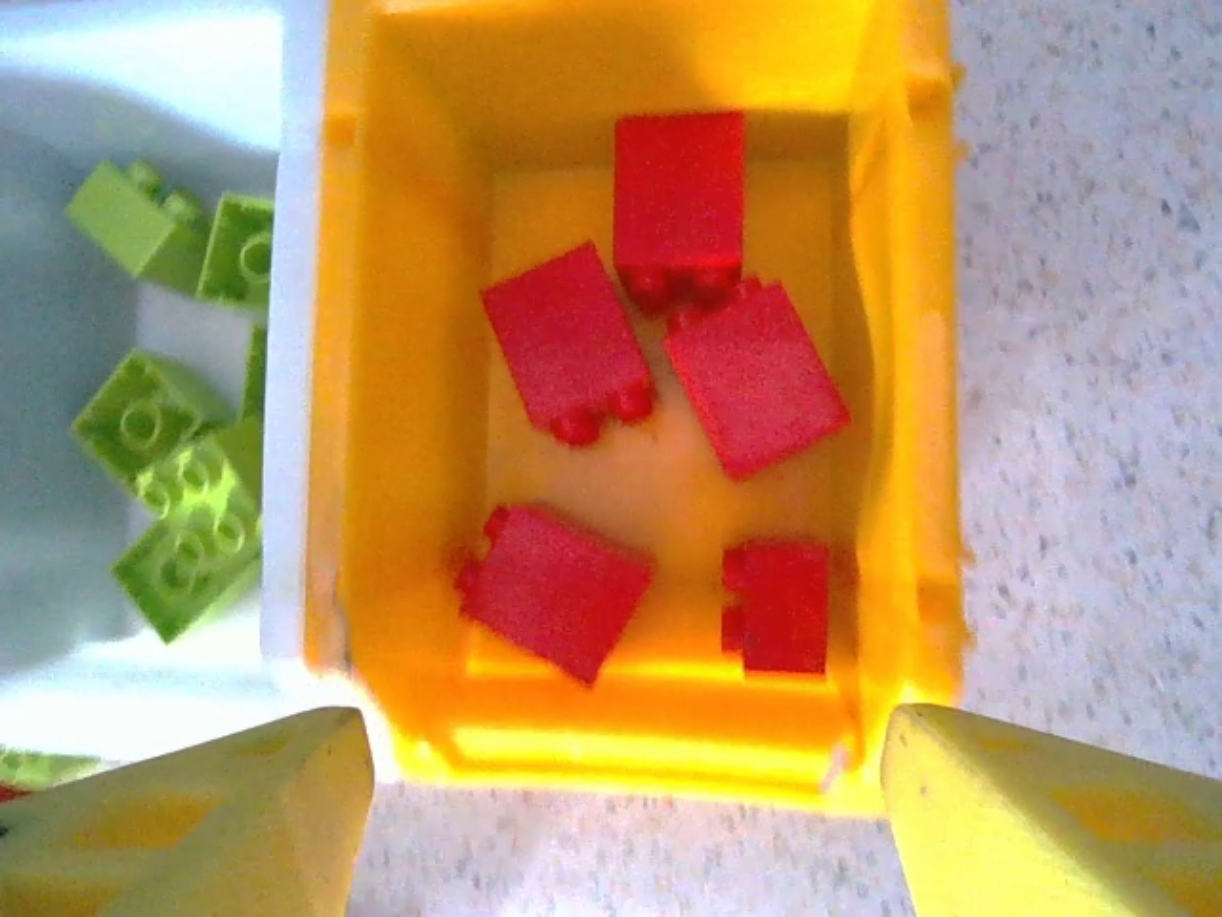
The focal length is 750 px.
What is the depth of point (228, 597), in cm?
22.2
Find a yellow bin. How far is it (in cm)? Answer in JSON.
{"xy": [611, 746], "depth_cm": 16.9}
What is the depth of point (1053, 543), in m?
0.197
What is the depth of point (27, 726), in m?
0.198
